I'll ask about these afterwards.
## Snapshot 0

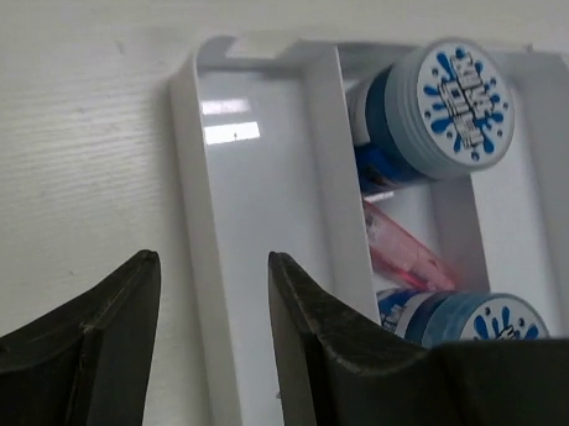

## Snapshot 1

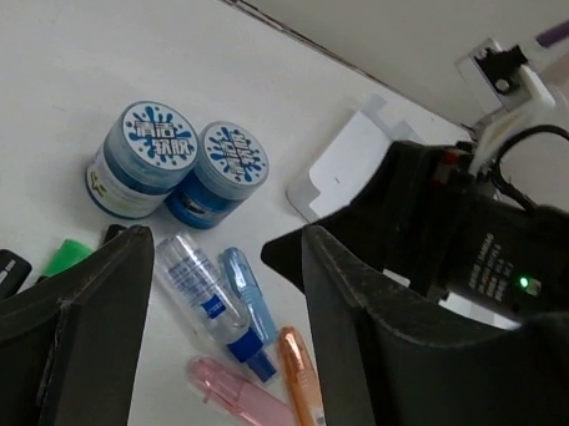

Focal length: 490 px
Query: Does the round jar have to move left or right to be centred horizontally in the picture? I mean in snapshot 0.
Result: left
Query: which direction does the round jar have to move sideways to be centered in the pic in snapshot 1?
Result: right
